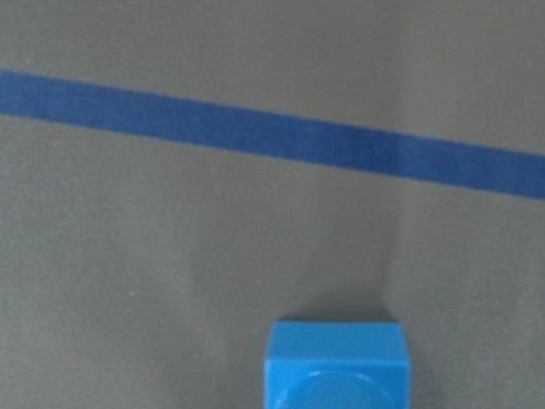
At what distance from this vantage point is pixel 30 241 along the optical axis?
0.521ft

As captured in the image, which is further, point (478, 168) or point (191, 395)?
point (191, 395)

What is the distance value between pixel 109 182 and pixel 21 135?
0.075 ft

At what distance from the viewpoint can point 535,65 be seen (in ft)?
0.455

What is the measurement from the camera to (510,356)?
0.523 ft

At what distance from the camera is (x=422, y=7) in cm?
13.7

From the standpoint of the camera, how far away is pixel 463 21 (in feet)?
0.449

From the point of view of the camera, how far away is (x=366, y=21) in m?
0.138

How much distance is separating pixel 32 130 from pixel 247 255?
2.26 inches

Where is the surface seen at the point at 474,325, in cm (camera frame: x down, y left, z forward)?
(2.9, -4.9, 15.8)

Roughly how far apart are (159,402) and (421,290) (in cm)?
7.2

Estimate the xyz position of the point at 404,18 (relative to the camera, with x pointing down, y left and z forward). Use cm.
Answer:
(-4.0, -2.8, 13.8)

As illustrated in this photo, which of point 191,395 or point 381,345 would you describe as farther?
point 191,395

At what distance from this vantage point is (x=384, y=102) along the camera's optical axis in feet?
0.471

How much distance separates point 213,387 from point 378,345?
0.047 m

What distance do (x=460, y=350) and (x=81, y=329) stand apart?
9.3 centimetres

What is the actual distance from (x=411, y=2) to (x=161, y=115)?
61 millimetres

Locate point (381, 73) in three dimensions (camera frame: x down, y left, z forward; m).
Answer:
(-0.029, -0.024, 0.142)

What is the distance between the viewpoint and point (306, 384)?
136 millimetres

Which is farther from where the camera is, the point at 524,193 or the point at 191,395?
the point at 191,395

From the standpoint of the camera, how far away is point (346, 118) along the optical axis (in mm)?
145
